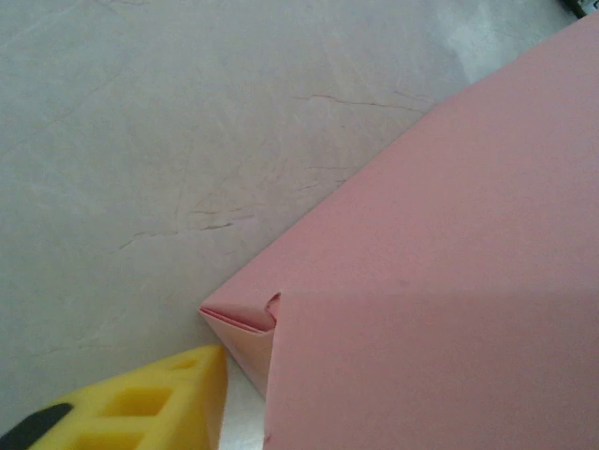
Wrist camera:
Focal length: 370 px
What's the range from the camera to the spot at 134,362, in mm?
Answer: About 93 mm
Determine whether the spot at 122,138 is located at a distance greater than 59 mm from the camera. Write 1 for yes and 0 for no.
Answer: 1
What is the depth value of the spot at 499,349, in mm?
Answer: About 49 mm
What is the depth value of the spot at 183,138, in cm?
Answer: About 10.5 cm
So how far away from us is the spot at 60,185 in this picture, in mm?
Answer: About 87 mm
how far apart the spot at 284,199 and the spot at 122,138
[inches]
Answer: About 2.0 in
